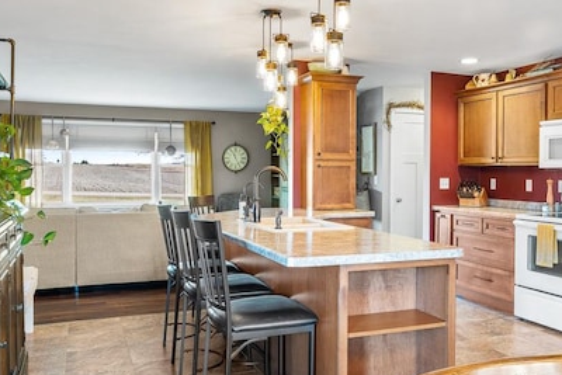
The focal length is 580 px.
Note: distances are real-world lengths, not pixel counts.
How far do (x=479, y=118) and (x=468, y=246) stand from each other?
4.25ft

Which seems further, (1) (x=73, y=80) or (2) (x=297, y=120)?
(1) (x=73, y=80)

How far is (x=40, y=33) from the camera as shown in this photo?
473 cm

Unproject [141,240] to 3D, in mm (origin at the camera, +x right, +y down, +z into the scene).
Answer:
(-1375, 534, 5925)

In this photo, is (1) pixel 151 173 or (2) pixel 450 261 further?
(1) pixel 151 173

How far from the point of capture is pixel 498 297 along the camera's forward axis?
4.89m

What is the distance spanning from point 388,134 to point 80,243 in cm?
384

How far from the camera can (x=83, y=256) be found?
5795mm

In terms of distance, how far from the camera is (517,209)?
5.42 meters

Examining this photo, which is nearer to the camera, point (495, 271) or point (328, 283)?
point (328, 283)

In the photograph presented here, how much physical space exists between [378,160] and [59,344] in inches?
182

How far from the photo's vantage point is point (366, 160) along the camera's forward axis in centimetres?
783

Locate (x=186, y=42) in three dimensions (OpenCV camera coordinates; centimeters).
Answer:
(-77, -119, 488)

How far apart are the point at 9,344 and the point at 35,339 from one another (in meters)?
1.71

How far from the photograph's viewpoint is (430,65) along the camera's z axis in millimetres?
5505

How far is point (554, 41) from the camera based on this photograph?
443cm

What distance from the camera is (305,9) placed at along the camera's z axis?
12.4 feet

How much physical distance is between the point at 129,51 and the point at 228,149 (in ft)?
16.5

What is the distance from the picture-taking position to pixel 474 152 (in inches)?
224

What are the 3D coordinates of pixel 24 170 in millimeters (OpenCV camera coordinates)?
(-1094, -71, 2626)

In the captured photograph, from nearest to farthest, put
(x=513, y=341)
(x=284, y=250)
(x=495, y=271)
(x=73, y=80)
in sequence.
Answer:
1. (x=284, y=250)
2. (x=513, y=341)
3. (x=495, y=271)
4. (x=73, y=80)

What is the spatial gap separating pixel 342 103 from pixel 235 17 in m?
1.65

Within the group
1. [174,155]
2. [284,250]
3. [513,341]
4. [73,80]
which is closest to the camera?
[284,250]
